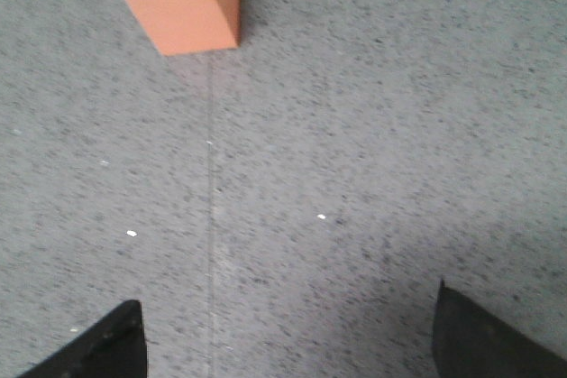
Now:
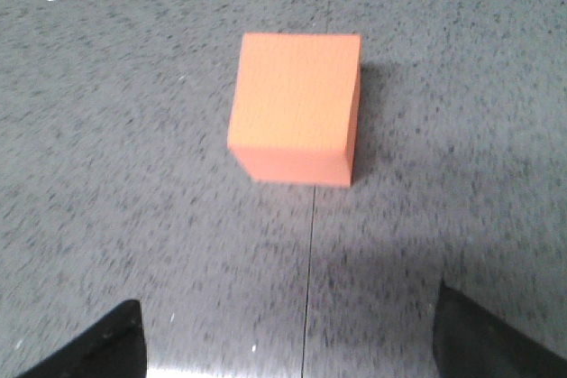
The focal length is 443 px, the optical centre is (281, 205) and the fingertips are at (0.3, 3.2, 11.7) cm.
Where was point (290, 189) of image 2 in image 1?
[190, 56]
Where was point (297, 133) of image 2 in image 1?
out of view
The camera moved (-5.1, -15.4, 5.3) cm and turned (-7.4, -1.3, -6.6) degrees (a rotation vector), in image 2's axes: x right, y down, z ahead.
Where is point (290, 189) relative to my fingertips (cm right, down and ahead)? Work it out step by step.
Same point in image 1: (190, 56)
Lens distortion: small
Corrected for the turn = (190, 56) rotated by (7.4, 1.3, 6.6) degrees = (218, -20)
Shift in y = -20 - 189 = -209 px
Pixels from centre = -20 - 205 = -225 px
Depth = (focal length × move down - pixels from centre × move ahead) / shift = (443 × (-15.4) - (-225) × 5.3) / (-209) = (-6822.2 - (-1192.5)) / (-209) = -5629.7 / (-209) = 26.9 cm
Right of the camera = (x - centre x) × depth / focal length = (290 - 281) × 26.9 / 443 = 0.5 cm
Down from the camera = (y - centre y) × depth / focal length = (189 - 205) × 26.9 / 443 = -1.0 cm
From the fingertips = (right, down, depth) - fingertips = (0.5, -1.0, 26.9) - (0.3, 3.2, 11.7) = (0.2, -4.2, 15.2) cm
Between the fingers? no
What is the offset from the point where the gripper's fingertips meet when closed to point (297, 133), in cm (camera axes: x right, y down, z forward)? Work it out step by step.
Same point in image 1: out of view, so can't triangulate
Depth by eye ≈ 21.5 cm
Right of the camera = (x - centre x) × depth / focal length = (297 - 281) × 21.5 / 443 = 0.8 cm
Down from the camera = (y - centre y) × depth / focal length = (133 - 205) × 21.5 / 443 = -3.5 cm
From the fingertips = (right, down, depth) - fingertips = (0.8, -3.5, 21.5) - (0.3, 3.2, 11.7) = (0.5, -6.7, 9.8) cm
Between the fingers? no
